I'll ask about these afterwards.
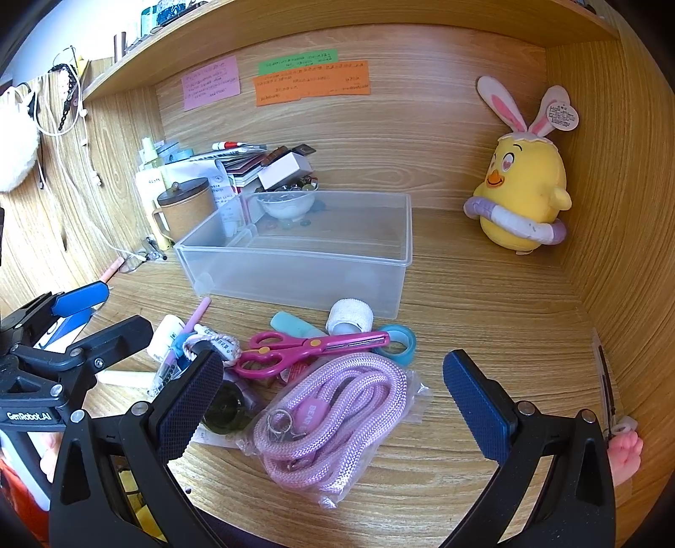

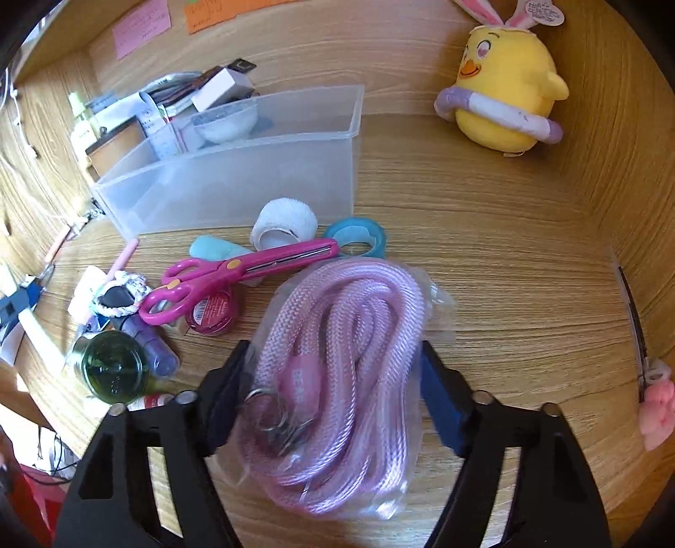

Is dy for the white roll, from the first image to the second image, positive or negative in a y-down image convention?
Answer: negative
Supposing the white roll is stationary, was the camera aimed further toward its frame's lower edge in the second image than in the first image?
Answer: yes
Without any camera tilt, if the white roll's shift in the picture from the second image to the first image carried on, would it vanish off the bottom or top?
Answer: bottom
